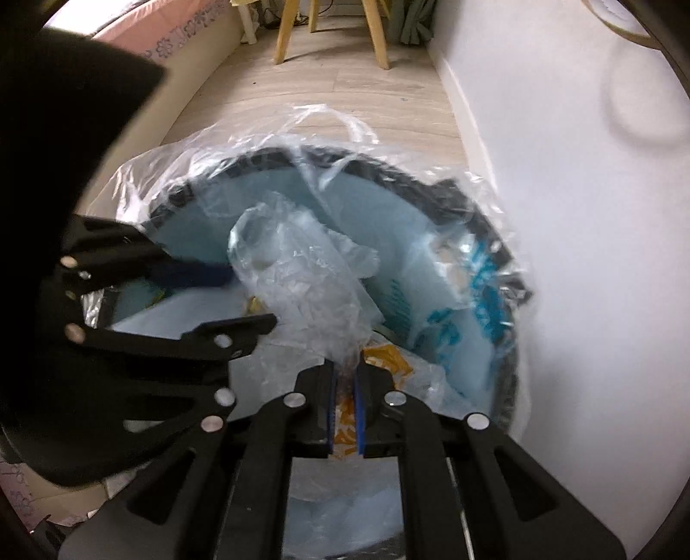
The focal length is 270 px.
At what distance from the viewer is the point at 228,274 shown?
155 millimetres

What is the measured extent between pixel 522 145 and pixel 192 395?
0.47 meters

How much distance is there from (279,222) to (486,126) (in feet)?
1.68

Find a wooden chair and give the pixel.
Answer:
[314,16]

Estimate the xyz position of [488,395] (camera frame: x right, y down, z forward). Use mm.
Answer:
(68, 51, 102)

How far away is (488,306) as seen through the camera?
111mm

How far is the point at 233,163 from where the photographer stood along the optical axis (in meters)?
0.13

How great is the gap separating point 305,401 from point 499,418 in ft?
0.28

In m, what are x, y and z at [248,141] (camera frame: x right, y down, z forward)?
(-0.055, -0.084, 0.131)

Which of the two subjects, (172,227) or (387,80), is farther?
(387,80)

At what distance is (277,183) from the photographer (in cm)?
14.4

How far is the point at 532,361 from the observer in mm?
281

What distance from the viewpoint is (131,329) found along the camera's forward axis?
0.391 feet

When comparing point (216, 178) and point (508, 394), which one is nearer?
point (508, 394)

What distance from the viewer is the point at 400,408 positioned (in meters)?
0.07

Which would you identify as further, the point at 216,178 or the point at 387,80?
the point at 387,80

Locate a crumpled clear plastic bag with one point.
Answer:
(298, 266)

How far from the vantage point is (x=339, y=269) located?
136 millimetres

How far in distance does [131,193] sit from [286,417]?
6.66 inches

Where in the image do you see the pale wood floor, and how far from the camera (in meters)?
(345, 89), 0.597 meters
